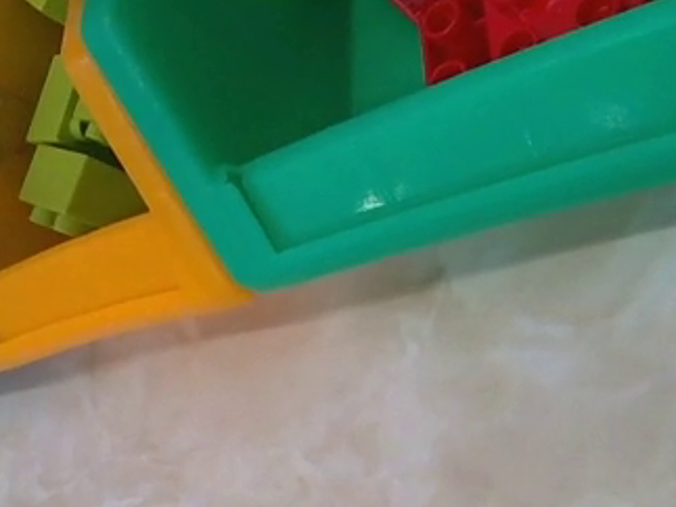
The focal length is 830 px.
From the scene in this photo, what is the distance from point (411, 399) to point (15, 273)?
0.393 feet

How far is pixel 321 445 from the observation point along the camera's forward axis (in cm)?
20.1

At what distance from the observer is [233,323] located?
23.6 centimetres

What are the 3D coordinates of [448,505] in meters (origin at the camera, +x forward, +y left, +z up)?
(0.174, -0.024, -0.054)

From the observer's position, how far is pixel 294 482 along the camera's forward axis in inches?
8.01

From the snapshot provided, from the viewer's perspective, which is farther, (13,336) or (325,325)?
(13,336)

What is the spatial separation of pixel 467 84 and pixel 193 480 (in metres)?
0.139

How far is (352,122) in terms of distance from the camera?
16.0cm

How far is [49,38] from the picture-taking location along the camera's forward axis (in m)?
0.300

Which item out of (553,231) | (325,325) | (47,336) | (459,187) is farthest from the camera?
(47,336)

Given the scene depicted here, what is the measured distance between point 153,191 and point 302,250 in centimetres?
3.7

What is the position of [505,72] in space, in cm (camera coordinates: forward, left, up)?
(14.1, -2.8, 3.0)

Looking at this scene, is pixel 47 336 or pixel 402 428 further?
pixel 47 336

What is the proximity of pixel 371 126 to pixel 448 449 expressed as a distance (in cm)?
7.2

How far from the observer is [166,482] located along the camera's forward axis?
23.5cm

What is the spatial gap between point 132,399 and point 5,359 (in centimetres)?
4.1

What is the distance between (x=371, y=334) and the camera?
20.2 cm

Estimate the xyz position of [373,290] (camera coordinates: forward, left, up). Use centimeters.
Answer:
(20.6, -0.9, -0.9)

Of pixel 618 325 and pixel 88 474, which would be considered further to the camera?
pixel 88 474

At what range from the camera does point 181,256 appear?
0.627 ft

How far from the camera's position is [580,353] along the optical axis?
165 mm

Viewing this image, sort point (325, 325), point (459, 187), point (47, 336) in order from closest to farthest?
point (459, 187) < point (325, 325) < point (47, 336)

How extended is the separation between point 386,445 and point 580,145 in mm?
85
